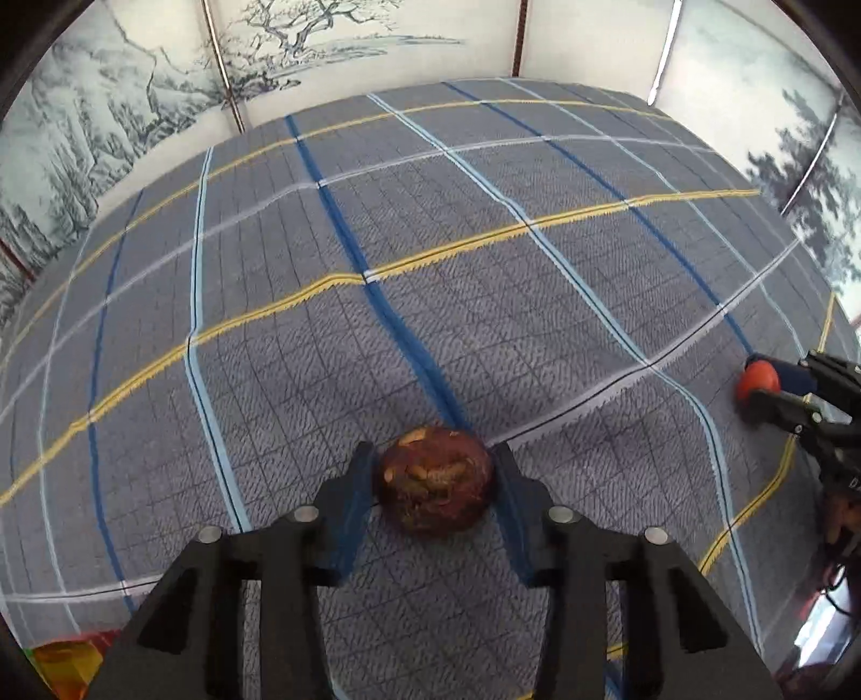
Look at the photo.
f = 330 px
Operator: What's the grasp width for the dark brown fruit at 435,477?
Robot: 3.8 cm.
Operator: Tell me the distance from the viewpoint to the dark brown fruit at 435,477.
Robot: 10.4 cm.
